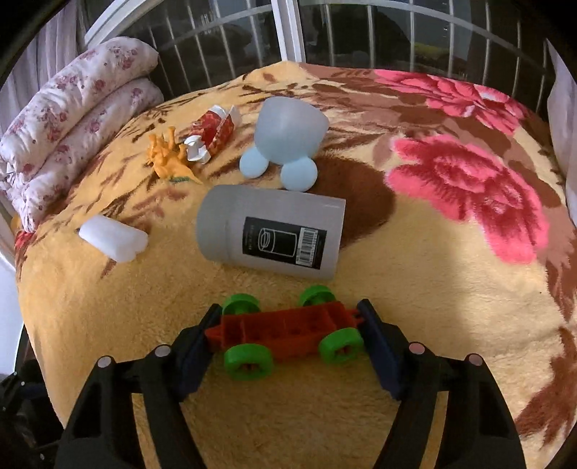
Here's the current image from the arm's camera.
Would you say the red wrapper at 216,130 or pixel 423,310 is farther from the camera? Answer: the red wrapper at 216,130
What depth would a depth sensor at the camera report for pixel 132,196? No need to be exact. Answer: 208 mm
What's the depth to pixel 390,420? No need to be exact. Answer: 73 mm
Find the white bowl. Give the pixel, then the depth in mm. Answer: not visible
